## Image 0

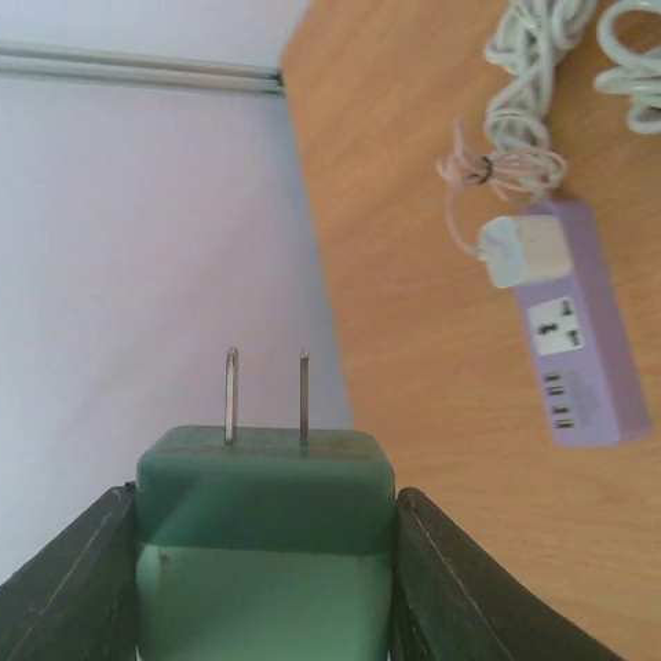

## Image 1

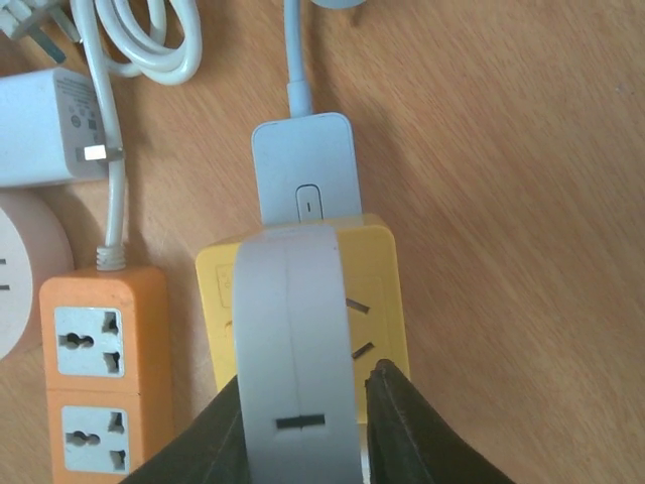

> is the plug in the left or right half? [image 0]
right
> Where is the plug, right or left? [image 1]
left
